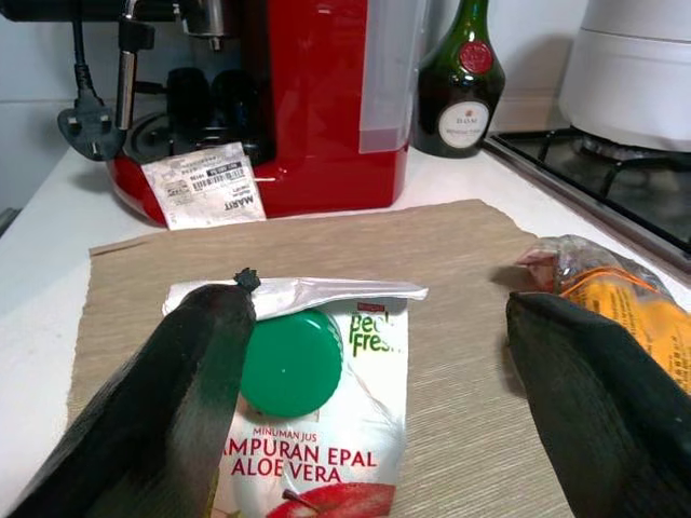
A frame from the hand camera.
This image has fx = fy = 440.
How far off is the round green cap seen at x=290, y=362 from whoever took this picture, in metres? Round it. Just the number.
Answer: 0.11
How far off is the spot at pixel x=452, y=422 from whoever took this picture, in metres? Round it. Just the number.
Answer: 0.21
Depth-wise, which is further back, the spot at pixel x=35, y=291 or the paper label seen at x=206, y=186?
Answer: paper label seen at x=206, y=186
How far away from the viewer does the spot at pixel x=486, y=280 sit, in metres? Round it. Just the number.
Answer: 0.30
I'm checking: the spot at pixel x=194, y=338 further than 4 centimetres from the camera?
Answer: yes
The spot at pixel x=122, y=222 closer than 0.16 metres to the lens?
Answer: no
